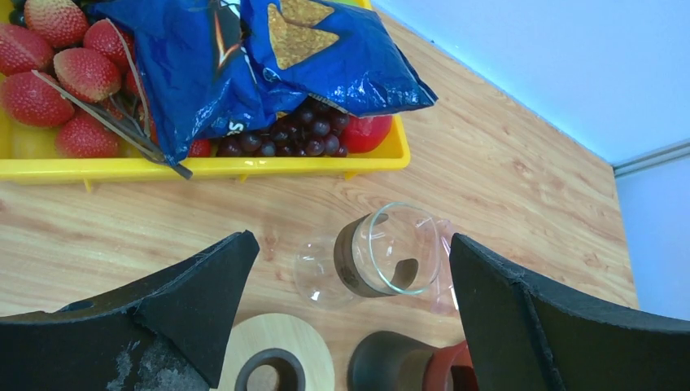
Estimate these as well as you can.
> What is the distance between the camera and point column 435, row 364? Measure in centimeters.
About 27.6 cm
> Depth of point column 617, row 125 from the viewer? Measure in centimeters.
About 76.0 cm
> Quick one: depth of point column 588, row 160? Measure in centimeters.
About 79.6 cm
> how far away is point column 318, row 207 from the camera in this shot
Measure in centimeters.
About 39.9 cm
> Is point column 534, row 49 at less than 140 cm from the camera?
Yes
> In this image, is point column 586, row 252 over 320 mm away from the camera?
Yes
